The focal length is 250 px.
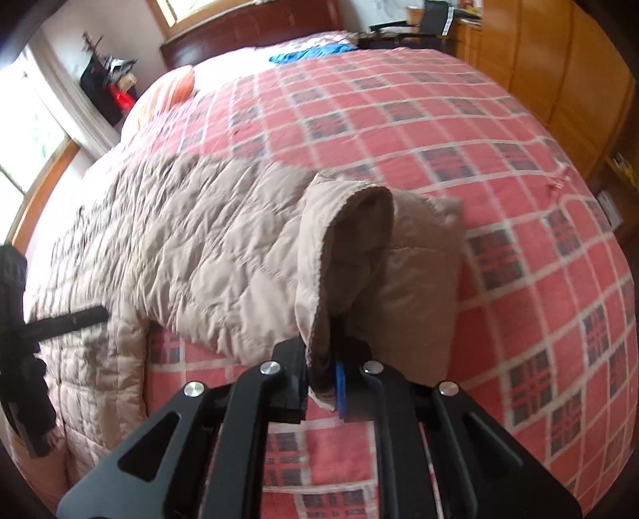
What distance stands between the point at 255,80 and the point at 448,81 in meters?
0.418

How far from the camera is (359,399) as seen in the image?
0.070m

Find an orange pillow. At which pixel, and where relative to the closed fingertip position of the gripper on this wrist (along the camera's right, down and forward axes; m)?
(171, 92), offset (-0.931, -1.162, 0.926)

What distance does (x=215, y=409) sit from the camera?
6.4 cm

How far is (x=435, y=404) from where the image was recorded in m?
0.061

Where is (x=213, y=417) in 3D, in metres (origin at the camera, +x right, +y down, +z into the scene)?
(-0.033, 0.048, 0.062)

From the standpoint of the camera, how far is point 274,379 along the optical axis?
74 mm

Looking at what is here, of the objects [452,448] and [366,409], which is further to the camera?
[366,409]

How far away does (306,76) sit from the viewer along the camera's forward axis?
0.389 m

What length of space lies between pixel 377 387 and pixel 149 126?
29.89 inches

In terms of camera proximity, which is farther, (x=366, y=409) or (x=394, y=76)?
(x=394, y=76)

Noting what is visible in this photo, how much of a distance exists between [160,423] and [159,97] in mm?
1659

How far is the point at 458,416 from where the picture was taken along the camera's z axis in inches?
2.06

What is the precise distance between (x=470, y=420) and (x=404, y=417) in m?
0.023

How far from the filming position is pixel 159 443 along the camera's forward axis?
4.6 centimetres

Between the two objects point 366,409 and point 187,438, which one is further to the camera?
point 366,409

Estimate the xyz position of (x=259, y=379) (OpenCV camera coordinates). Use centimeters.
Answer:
(-1.9, 3.6, 7.2)

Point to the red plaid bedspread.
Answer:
(459, 132)

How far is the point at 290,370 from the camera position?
3.20 inches

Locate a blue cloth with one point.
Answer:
(307, 54)
